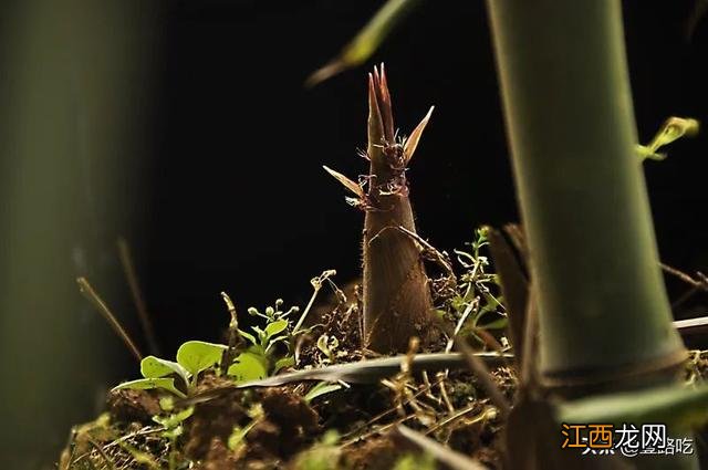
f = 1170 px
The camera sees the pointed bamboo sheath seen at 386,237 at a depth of 23.3 inches.
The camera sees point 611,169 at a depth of 15.7 inches.
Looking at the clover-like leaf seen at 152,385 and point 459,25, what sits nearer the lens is the clover-like leaf seen at 152,385.
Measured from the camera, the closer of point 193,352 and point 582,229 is point 582,229.
